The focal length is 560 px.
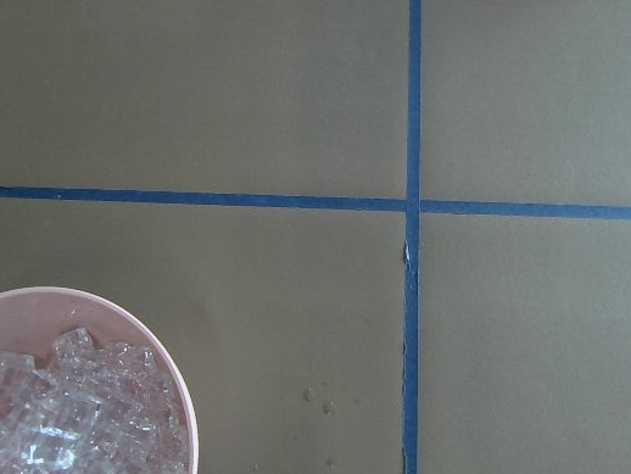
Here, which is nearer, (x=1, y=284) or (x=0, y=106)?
(x=1, y=284)

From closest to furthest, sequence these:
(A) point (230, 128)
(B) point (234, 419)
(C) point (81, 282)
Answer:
1. (B) point (234, 419)
2. (C) point (81, 282)
3. (A) point (230, 128)

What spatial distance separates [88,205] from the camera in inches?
18.06

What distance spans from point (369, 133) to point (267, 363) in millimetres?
202

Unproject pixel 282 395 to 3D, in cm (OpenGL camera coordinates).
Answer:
(-2.5, -11.6, -41.3)

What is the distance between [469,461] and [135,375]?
23.9 centimetres

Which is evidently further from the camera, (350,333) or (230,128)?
(230,128)

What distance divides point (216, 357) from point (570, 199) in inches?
11.74

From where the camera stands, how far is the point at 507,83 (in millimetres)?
470

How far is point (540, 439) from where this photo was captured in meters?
0.398

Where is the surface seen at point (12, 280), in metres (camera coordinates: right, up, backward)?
(-0.243, -0.035, -0.445)

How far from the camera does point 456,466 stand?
0.396 meters

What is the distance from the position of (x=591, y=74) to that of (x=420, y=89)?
14.0 cm

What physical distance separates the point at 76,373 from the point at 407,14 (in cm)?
39.3

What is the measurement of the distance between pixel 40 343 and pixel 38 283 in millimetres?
68

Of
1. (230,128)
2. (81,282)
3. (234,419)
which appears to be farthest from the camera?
(230,128)

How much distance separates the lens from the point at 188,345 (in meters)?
0.425

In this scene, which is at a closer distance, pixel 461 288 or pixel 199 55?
pixel 461 288

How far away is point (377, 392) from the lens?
0.410 meters

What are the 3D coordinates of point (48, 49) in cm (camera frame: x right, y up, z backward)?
(-24.1, 16.9, -50.0)

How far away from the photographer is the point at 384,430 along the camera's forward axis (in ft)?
1.324

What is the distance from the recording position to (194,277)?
439 millimetres

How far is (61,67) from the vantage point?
0.494 m
